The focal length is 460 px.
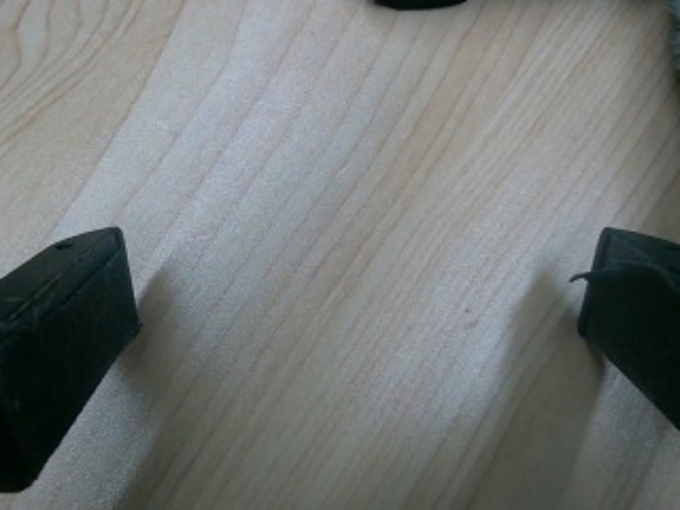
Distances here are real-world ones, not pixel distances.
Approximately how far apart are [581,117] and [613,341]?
0.193ft

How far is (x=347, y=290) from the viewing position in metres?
0.098

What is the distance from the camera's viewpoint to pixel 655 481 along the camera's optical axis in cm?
8.9

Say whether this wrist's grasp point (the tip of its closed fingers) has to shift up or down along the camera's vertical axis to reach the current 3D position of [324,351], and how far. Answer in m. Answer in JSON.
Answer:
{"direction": "down", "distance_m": 0.024}

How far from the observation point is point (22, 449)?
0.183 feet

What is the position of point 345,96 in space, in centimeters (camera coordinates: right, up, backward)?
(0.1, 3.8, -11.2)

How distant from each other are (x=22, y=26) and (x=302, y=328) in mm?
106

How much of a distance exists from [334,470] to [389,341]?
0.089ft

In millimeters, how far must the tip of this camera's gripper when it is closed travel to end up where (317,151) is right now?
21

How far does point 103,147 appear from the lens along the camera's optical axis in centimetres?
10.6

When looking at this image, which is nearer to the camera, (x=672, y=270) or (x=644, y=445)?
(x=672, y=270)

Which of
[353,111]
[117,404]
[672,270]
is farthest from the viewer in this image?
[353,111]

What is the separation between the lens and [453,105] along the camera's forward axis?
112 mm

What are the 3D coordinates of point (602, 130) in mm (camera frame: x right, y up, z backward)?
(63, 30, -112)

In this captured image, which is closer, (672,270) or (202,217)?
(672,270)

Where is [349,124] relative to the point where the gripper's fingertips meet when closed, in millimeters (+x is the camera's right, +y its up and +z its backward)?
(0, 27, -2)

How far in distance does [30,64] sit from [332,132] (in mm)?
78

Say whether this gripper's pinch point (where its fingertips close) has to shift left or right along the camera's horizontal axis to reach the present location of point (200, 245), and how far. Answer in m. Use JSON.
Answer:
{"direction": "left", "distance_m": 0.032}

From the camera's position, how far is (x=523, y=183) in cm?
10.7

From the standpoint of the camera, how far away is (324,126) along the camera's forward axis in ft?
0.359

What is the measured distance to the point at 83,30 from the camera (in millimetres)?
116

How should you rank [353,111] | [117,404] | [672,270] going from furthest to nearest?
[353,111] → [117,404] → [672,270]

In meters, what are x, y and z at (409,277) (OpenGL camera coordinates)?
(0.015, -0.005, -0.099)

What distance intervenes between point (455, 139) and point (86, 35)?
0.317 ft

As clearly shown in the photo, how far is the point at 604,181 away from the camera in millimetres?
108
